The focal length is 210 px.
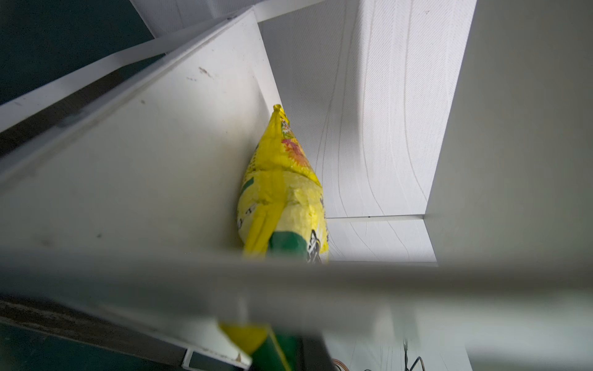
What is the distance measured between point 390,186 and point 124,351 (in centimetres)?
51.3

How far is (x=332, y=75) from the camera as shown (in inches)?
12.65

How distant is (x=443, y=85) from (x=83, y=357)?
50.7cm

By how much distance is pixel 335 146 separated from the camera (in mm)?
426

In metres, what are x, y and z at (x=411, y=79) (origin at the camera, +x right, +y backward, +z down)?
(0.176, -0.308, -0.139)

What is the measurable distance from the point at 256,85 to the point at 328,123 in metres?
0.254

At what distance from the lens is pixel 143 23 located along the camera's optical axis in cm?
26.6

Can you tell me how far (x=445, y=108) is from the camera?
33.5cm

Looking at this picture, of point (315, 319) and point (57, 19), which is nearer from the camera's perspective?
point (315, 319)

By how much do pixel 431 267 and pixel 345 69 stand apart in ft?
0.997

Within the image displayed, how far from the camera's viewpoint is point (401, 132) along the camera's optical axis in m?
0.381

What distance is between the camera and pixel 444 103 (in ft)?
1.079

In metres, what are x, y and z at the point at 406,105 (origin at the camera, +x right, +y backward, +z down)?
(0.187, -0.340, -0.113)

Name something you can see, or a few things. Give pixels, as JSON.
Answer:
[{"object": "fertilizer bag", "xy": [282, 192]}, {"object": "shelf", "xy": [144, 154]}]

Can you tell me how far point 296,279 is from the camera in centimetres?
6.3

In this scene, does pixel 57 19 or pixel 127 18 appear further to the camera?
pixel 127 18

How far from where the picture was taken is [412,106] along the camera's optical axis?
1.116 feet

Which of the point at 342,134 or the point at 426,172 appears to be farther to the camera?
the point at 426,172
